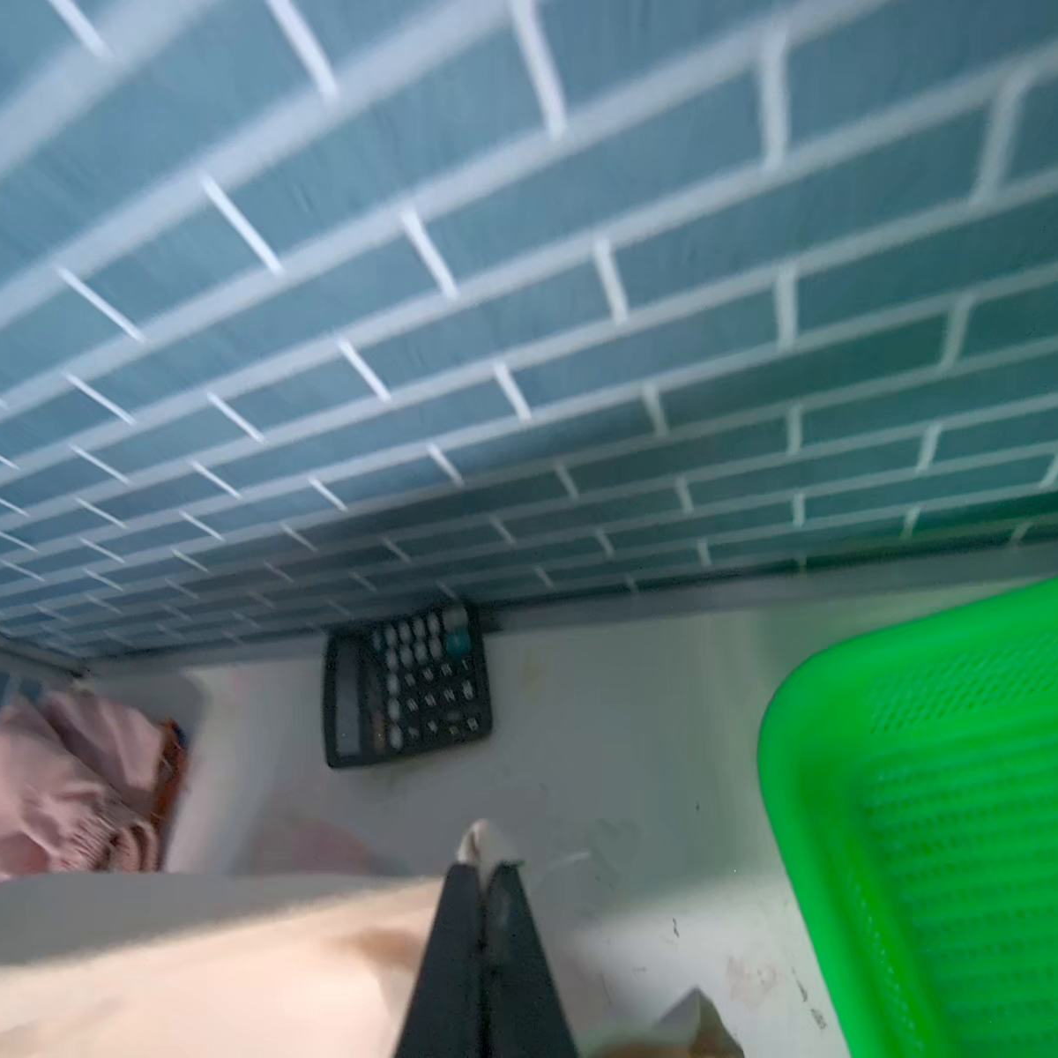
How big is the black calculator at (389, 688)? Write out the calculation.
True size ≈ 14.6 cm
Edges: (323, 703), (485, 668)
Size in the image = √((485 - 323)² + (703 - 668)²) = 166 px
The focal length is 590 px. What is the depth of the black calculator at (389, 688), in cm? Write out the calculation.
Depth = focal length · true size / size in the image = 590 · 14.6 / 166 = 51.9 cm
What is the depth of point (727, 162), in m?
0.200
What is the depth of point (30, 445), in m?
0.379
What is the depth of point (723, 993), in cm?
35.5
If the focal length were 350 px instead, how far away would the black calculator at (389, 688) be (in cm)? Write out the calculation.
Depth = focal length · true size / size in the image = 350 · 14.6 / 166 = 30.8 cm
